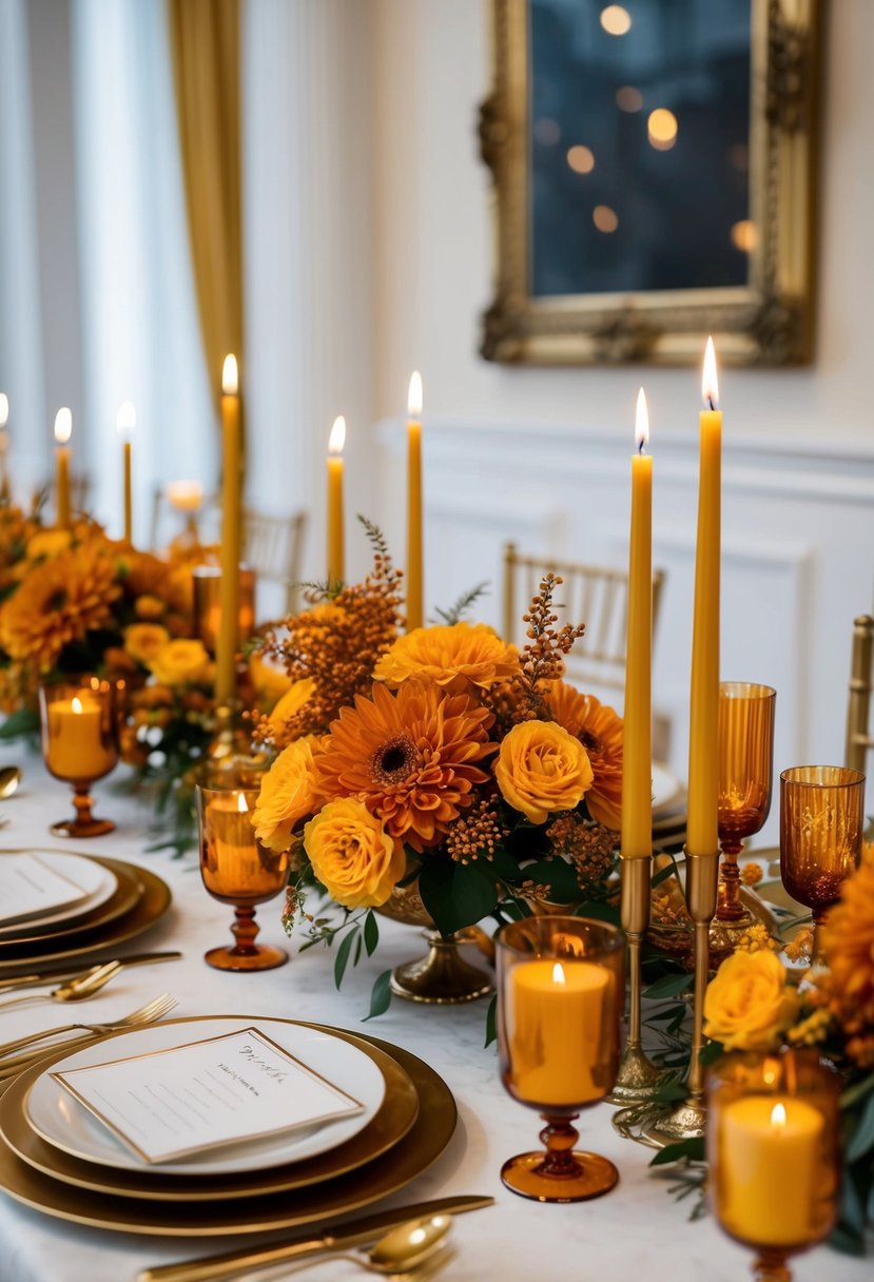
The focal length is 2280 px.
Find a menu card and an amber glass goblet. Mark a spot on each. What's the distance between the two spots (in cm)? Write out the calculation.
Menu card: at (206, 1095), depth ≈ 147.5 cm
Amber glass goblet: at (559, 1043), depth ≈ 134.6 cm
Difference across the image ≈ 22.9 cm
Depth difference = 147.5 − 134.6 = 12.9 cm
Distance = √(difference across the image² + depth difference²) = √(22.9² + 12.9²) = 26.3 cm
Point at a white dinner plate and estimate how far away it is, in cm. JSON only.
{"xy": [249, 1157], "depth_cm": 140.9}
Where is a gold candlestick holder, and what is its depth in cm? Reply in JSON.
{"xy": [695, 1081], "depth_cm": 146.0}
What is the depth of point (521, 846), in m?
1.66
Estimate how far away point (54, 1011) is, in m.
1.73
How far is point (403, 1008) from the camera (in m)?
1.73
